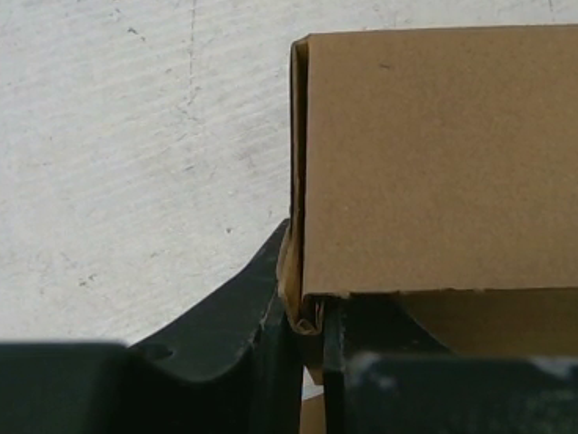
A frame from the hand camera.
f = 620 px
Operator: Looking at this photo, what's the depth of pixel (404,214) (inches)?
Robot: 3.7
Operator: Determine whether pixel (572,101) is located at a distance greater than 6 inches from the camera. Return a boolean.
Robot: False
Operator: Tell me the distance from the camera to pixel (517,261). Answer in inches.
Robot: 3.5
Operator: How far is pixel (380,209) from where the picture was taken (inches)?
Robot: 3.7
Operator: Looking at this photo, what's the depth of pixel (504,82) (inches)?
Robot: 3.9
